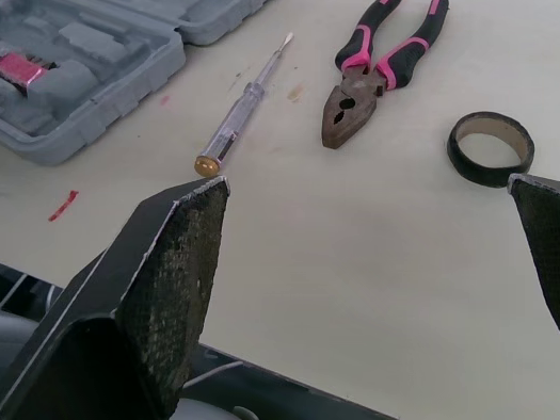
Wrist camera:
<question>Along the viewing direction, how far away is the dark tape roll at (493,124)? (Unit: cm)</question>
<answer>Approximately 22.1 cm</answer>
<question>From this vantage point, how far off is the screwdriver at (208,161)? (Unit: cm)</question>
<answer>Approximately 21.7 cm</answer>
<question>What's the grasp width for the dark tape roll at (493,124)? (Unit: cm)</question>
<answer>Approximately 4.1 cm</answer>
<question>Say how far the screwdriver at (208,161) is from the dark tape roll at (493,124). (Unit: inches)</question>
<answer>Approximately 5.9 in</answer>
